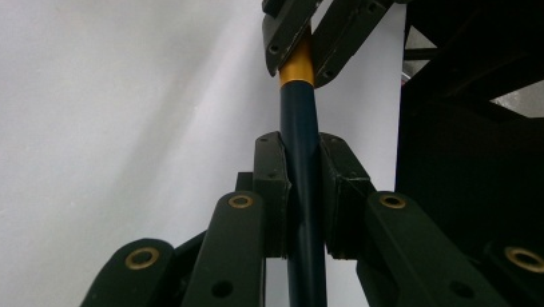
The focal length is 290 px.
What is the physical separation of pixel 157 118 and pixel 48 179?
0.053 meters

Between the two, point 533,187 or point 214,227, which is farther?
point 533,187

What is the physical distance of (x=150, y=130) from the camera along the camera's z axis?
14.4 centimetres

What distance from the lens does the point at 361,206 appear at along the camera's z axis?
78 mm

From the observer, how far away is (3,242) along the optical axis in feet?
0.350

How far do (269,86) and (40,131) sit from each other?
12.1cm

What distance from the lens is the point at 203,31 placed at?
0.573 ft

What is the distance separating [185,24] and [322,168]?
5.21 inches

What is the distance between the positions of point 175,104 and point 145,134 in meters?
0.023

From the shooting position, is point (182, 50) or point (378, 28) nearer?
point (182, 50)

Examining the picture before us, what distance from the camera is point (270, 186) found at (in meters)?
0.079

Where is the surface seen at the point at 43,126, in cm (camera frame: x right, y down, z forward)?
(-10.0, -1.2, 12.3)

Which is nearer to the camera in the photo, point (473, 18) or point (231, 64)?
point (231, 64)

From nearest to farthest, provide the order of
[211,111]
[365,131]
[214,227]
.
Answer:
[214,227] → [211,111] → [365,131]

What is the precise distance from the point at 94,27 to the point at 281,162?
12.9cm

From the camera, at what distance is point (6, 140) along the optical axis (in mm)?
116

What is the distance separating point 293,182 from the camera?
9.1cm

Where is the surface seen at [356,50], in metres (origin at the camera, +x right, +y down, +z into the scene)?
(0.032, -0.039, 0.109)

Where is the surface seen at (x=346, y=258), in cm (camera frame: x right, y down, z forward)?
(2.1, 3.0, 8.3)

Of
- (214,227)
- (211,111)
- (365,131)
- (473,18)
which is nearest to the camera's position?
(214,227)

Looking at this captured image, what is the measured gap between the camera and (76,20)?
0.143 m

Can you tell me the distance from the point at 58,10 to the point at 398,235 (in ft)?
0.583

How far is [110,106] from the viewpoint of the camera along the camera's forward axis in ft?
0.453
